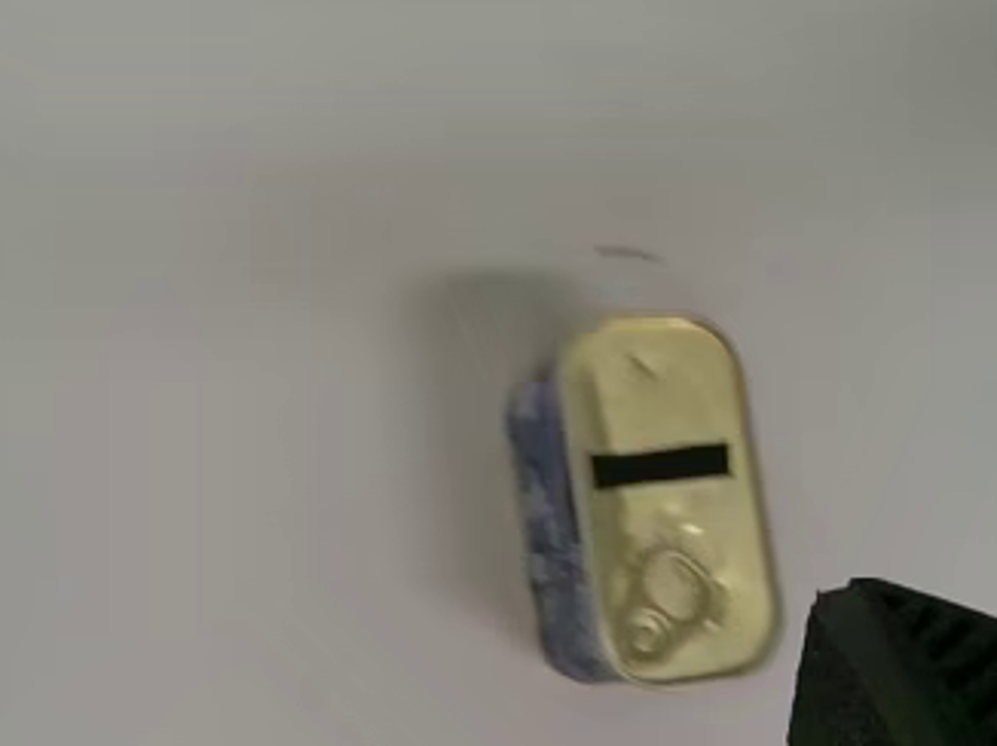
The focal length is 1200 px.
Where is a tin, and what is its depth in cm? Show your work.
Pixel: (634, 423)
Opposite edges: (613, 320), (666, 683)
Apparent span = √((666 - 613)² + (683 - 320)²) = 367 px
Physical span ≈ 9.5 cm
Depth = focal length × physical span / apparent span = 1200 × 9.5 / 367 = 31.1 cm
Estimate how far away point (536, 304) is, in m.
0.371
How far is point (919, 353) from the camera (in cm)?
41.7
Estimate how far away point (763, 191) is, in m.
0.407
